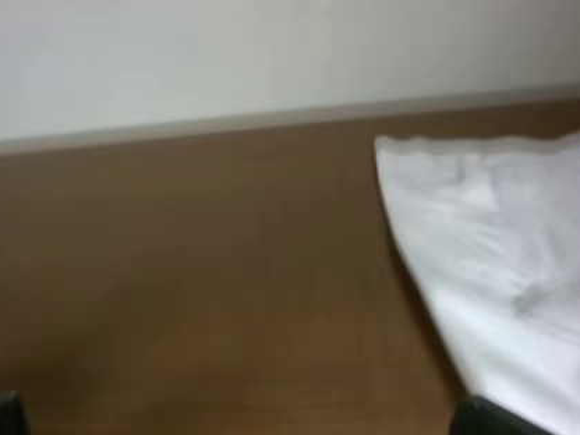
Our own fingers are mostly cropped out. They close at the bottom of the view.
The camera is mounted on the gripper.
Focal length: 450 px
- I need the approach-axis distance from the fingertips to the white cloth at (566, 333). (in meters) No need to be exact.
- Close to 0.18 m.
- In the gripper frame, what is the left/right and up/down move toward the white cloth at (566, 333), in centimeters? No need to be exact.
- The gripper should go 22 cm to the right and 11 cm down.
